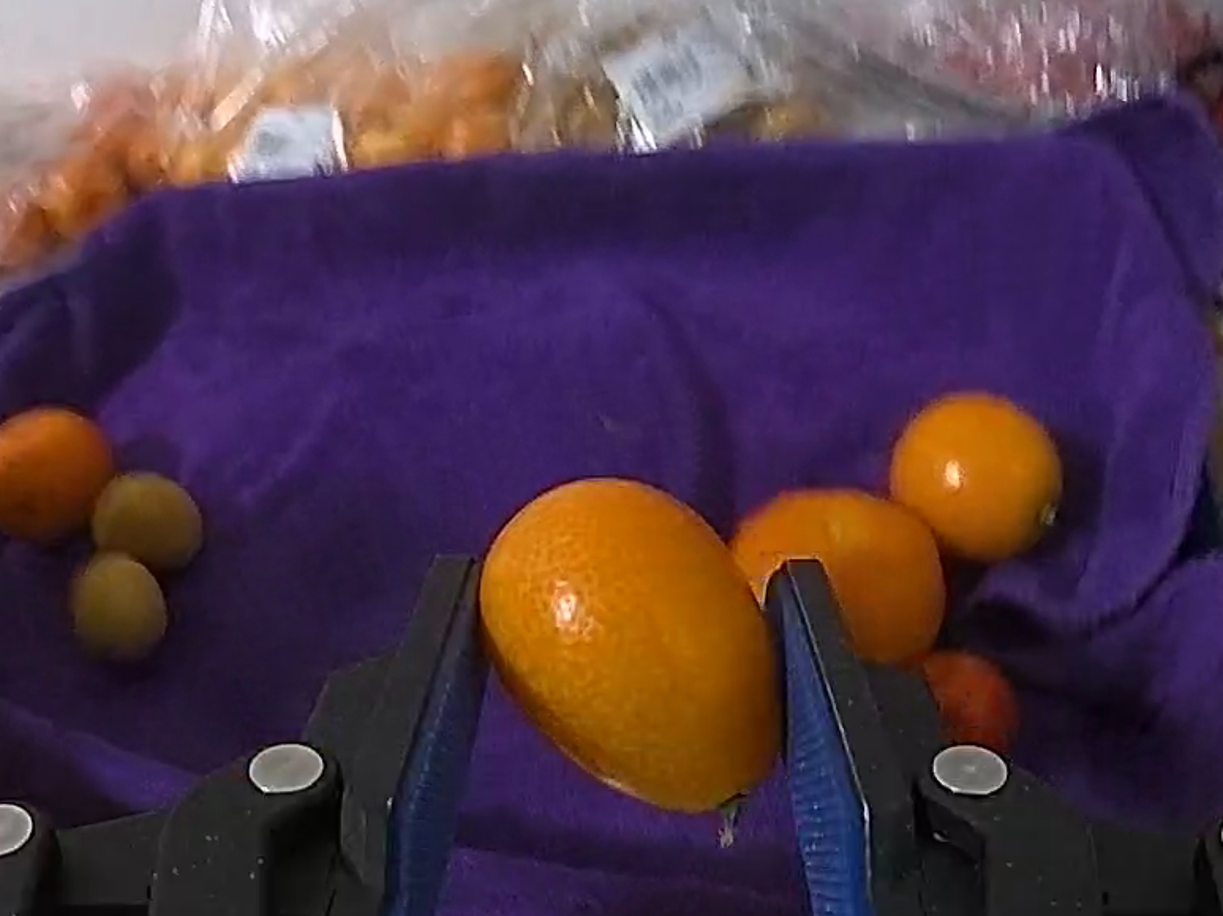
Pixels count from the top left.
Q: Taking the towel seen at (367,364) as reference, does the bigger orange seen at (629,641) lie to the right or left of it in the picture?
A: right
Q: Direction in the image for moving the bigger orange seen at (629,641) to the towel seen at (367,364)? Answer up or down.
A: up
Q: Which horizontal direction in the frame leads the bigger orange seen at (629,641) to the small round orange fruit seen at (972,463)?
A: right
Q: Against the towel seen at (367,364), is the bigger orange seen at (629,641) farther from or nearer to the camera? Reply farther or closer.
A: closer
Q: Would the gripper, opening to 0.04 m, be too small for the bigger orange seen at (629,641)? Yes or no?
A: no
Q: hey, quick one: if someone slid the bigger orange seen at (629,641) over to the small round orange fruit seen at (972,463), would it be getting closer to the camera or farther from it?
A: farther
